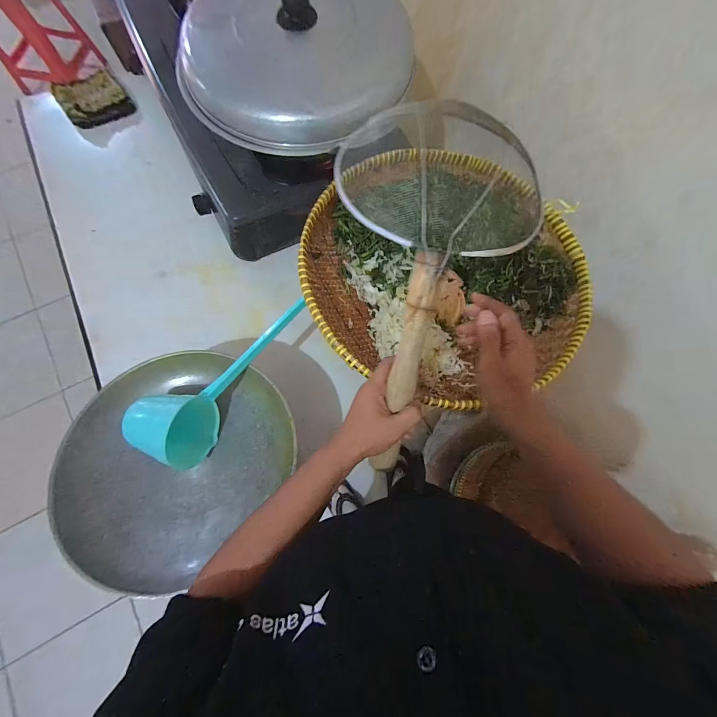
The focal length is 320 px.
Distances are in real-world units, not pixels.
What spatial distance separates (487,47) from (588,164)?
33.2 cm

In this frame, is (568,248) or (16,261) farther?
(16,261)

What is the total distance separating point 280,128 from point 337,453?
1.456 feet

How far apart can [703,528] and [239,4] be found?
1330 mm

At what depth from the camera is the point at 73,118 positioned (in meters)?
0.789

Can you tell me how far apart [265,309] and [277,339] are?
10.8 centimetres

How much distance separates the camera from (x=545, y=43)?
0.577 metres

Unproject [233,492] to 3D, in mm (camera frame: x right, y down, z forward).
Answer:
(-183, 195, 472)

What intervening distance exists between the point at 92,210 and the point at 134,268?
0.612 feet

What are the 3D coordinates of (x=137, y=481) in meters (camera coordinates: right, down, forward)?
(-0.312, 0.174, 0.457)

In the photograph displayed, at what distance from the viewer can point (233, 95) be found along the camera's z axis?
0.458 metres

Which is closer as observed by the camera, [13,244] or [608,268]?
[608,268]

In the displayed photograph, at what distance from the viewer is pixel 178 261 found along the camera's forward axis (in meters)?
0.697

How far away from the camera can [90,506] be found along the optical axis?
0.431 metres

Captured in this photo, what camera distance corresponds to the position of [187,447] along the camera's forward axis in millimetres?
443

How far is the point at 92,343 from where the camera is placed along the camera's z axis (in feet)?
2.087

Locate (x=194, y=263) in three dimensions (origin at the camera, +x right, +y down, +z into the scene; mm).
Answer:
(-352, -205, 695)

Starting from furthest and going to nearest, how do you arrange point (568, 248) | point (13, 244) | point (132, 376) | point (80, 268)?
point (13, 244) → point (80, 268) → point (568, 248) → point (132, 376)

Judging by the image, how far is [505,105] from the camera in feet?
2.248

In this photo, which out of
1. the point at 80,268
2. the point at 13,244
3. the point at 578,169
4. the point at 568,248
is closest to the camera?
the point at 568,248

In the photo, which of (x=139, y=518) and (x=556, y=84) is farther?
(x=556, y=84)

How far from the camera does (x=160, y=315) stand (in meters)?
0.669

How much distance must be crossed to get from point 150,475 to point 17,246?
1.689 meters
